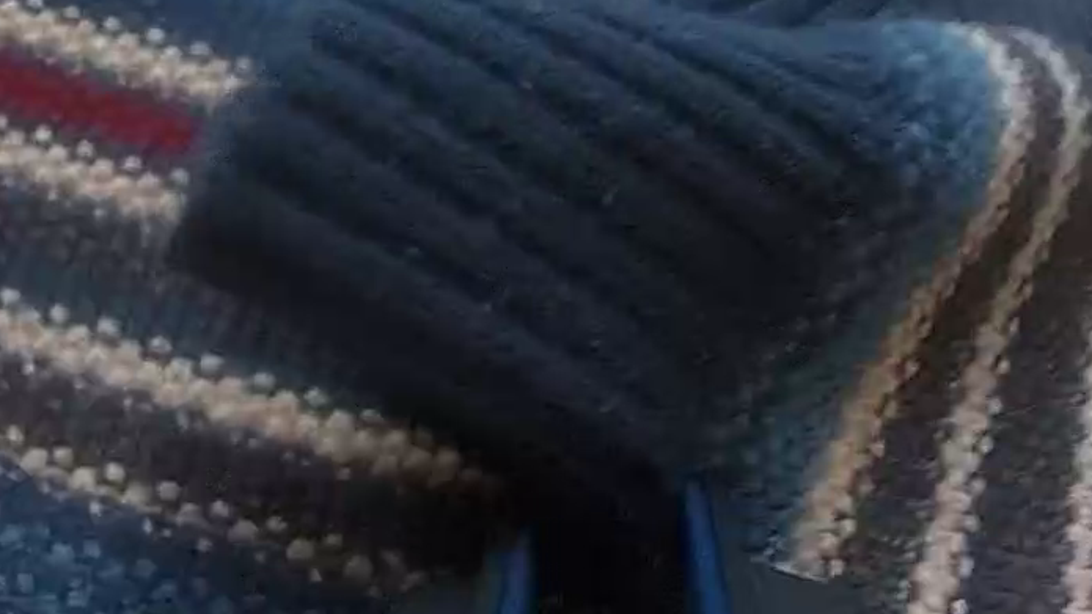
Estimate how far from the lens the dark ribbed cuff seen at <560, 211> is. Around 113 mm.
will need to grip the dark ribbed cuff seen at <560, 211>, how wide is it Around 77 mm.
